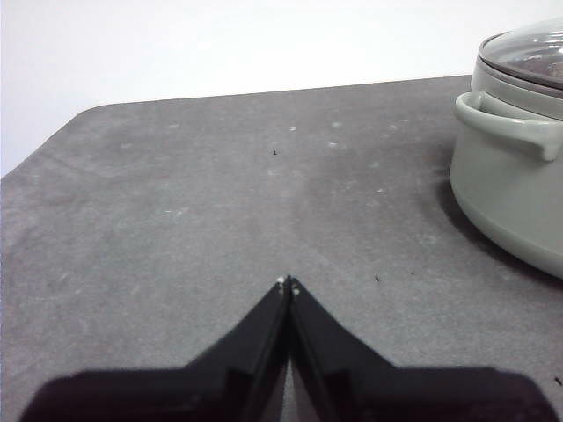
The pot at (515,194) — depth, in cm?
About 26.7 centimetres.

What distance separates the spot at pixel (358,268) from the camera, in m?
Looks like 0.316 metres.

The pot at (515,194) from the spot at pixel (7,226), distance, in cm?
Best guess: 46.1 centimetres.

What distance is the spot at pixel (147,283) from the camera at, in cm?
31.8 centimetres or so.

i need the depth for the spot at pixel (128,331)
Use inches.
It's roughly 10.9 inches from the lens.

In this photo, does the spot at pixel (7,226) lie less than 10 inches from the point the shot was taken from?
No

